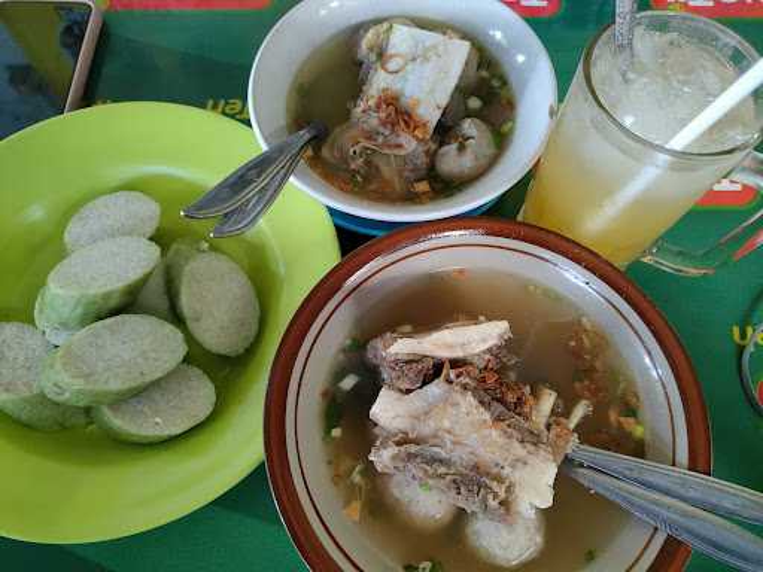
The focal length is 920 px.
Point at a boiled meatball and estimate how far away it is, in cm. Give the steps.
Pixel: (418, 502)
Endpoints: (379, 480), (449, 522)
Apparent size = √((449 - 379)² + (522 - 480)²) = 82 px
Actual size ≈ 3.4 cm
Distance = focal length × actual size / apparent size = 920 × 3.4 / 82 = 38.1 cm
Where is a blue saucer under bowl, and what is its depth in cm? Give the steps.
Pixel: (385, 225)
Endpoints: (337, 225), (499, 198)
Apparent size = √((499 - 337)² + (225 - 198)²) = 164 px
Actual size ≈ 8.4 cm
Distance = focal length × actual size / apparent size = 920 × 8.4 / 164 = 47.1 cm
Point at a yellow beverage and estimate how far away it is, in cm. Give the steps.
Pixel: (628, 148)
Endpoints: (565, 234), (705, 49)
Apparent size = √((705 - 565)² + (234 - 49)²) = 232 px
Actual size ≈ 10.3 cm
Distance = focal length × actual size / apparent size = 920 × 10.3 / 232 = 40.8 cm
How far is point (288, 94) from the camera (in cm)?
49.5
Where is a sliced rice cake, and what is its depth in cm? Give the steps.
Pixel: (112, 361)
Endpoints: (40, 386), (182, 334)
Apparent size = √((182 - 40)² + (386 - 334)²) = 151 px
Actual size ≈ 6.7 cm
Distance = focal length × actual size / apparent size = 920 × 6.7 / 151 = 40.8 cm
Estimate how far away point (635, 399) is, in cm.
39.5
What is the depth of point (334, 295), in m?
0.38
